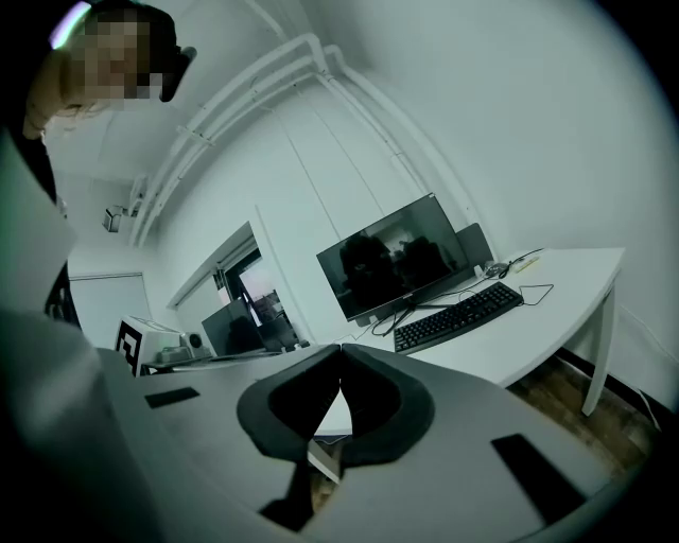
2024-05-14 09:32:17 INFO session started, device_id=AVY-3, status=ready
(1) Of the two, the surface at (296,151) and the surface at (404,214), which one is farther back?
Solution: the surface at (296,151)
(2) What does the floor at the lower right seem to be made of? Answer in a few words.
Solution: Wood or wood-look planks
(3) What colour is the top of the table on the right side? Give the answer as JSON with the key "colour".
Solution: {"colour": "white"}
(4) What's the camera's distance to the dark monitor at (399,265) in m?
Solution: around 0.690 m
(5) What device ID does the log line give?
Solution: AVY-3
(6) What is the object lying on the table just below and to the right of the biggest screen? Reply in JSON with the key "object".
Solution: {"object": "keyboard"}
